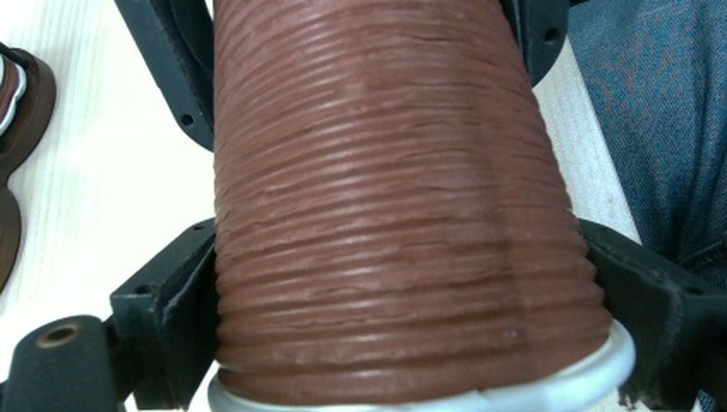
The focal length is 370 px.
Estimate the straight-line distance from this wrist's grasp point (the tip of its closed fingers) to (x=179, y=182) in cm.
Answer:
15.2

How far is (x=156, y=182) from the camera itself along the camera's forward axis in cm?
21.6

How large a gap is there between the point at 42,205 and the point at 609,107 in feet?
1.191

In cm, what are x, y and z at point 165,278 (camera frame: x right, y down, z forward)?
(-3.4, 1.3, 6.4)

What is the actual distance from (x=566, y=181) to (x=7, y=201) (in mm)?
326

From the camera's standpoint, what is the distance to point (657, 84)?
21.7 centimetres

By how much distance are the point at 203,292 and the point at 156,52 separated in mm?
55

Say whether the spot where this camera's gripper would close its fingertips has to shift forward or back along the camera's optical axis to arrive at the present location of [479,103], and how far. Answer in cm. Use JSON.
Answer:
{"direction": "back", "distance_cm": 5.3}

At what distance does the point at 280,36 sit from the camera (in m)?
0.062

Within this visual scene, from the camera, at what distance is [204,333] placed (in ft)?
0.240

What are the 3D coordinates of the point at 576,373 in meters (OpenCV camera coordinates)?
(0.030, 0.024, 0.053)

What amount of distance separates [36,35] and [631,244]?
403 mm

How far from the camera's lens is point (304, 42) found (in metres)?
0.060

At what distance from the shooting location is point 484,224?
5.4cm

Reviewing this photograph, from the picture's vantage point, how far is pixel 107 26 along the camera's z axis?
0.270 metres

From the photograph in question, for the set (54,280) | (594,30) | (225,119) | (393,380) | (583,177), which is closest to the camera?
(393,380)

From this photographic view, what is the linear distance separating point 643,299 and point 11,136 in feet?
1.114

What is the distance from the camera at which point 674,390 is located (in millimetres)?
61

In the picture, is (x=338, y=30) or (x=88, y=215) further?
(x=88, y=215)

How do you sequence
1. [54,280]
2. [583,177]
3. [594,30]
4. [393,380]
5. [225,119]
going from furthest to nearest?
[594,30]
[54,280]
[583,177]
[225,119]
[393,380]

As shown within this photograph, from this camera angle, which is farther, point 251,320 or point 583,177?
point 583,177

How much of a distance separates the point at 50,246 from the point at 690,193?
1.246ft

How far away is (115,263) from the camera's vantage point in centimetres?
20.8

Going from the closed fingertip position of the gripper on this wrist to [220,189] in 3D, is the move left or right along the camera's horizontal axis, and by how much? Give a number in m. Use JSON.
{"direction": "left", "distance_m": 0.037}

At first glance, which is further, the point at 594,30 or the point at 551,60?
the point at 594,30

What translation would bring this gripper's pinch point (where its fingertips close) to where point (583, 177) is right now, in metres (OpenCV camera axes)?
(0.083, -0.020, 0.042)

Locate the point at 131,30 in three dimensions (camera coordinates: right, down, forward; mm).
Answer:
(-51, -38, 80)
